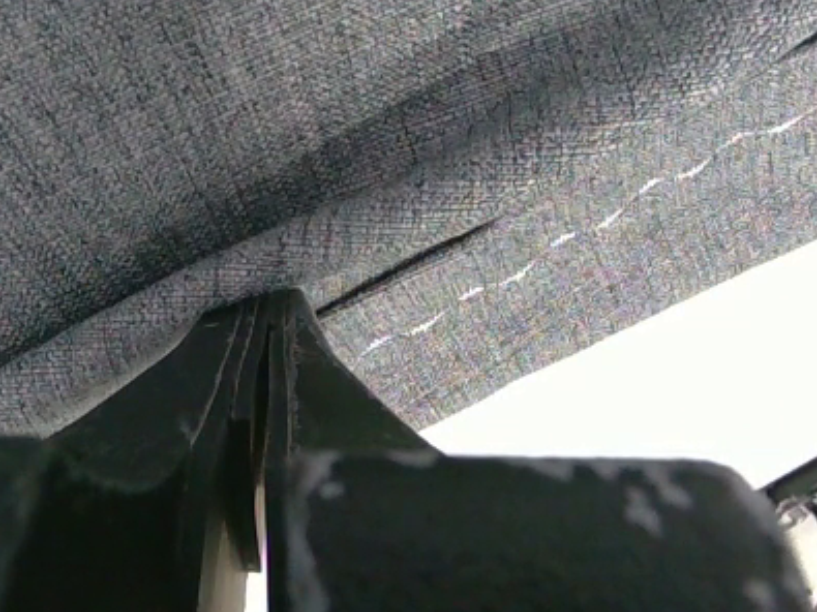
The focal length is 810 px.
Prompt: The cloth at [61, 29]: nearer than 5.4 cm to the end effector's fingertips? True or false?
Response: False.

